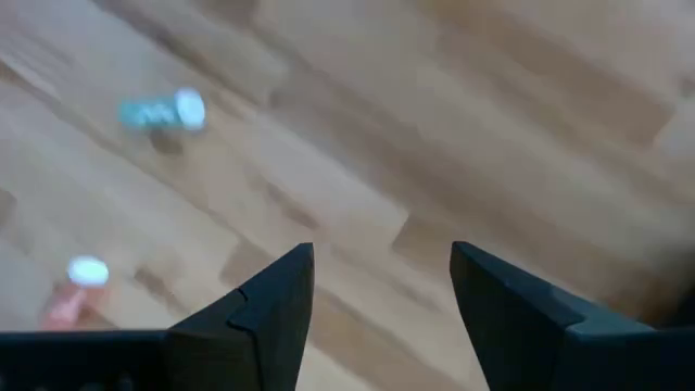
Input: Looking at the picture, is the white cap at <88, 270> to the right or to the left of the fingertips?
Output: left
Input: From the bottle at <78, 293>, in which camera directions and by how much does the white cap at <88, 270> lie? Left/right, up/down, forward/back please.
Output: 1.6 cm right, 2.1 cm up, 1.0 cm back
